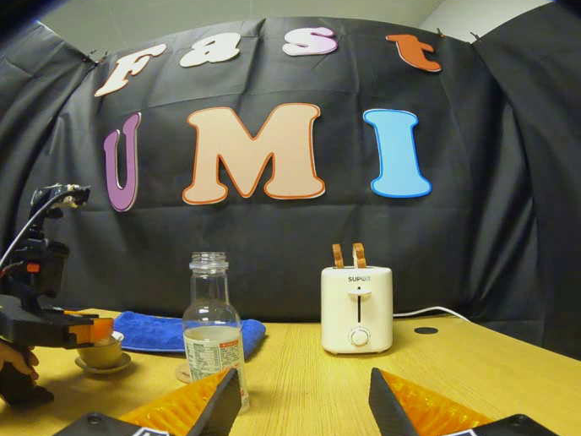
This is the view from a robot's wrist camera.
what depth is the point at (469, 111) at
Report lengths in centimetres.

65.8 cm

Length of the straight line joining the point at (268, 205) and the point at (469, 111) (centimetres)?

71.8 cm

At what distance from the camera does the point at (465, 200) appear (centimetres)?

61.5 cm

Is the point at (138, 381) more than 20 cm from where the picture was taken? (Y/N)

Y

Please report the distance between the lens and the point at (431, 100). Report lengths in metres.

0.696 m

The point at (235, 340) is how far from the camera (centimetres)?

23.8 cm

